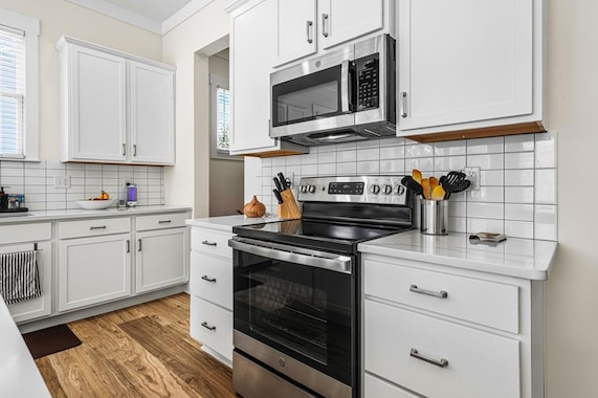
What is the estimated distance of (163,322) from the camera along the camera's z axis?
9.32 feet

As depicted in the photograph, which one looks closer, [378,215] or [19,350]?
[19,350]

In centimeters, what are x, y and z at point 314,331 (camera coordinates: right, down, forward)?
(7, 56, 148)

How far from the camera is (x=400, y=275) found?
1.27 metres

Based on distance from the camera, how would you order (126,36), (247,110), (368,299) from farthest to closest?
1. (126,36)
2. (247,110)
3. (368,299)

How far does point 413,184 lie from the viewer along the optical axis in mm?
1600

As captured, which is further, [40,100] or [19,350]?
[40,100]

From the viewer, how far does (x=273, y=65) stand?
6.73ft

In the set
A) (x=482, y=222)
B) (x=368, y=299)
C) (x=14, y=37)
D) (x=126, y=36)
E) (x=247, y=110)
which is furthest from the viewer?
(x=126, y=36)

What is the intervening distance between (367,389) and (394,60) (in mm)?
1413

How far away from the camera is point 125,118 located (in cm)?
328

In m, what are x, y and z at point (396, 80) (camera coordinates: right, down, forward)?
(0.45, -0.55, 1.62)

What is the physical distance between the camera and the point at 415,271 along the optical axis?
1.23 meters

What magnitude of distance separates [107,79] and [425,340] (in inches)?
131

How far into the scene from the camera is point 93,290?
2875 millimetres

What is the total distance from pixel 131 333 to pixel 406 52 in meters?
2.62

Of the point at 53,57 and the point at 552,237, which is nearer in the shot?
the point at 552,237

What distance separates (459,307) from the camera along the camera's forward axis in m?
1.14

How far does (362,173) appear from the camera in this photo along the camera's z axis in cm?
207

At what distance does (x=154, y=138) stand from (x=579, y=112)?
132 inches

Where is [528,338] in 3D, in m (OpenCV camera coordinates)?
(0.66, 0.40, 1.03)

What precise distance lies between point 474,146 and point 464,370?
1.00m

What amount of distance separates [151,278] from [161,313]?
38cm
